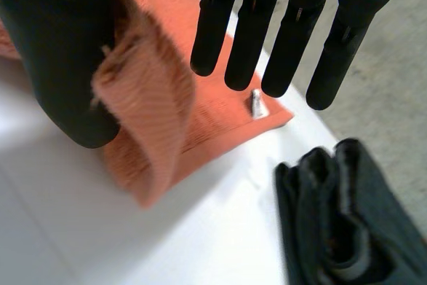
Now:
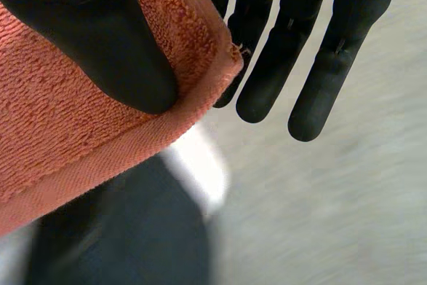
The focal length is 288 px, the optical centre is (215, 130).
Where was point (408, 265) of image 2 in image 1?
out of view
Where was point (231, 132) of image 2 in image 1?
[385, 146]
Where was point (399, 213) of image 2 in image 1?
out of view
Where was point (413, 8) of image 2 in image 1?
out of view
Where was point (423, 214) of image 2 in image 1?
out of view
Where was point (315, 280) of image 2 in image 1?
out of view
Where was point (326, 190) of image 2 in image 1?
out of view
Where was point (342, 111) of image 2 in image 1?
out of view
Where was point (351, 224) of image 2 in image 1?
out of view
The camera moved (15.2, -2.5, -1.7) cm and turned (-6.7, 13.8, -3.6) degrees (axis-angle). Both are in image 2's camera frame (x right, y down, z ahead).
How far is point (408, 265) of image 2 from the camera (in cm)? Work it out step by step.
Match in image 1: out of view, so can't triangulate
Estimated depth ≈ 63.5 cm
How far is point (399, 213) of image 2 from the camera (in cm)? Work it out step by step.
Match in image 1: out of view, so can't triangulate
Estimated depth ≈ 59.9 cm
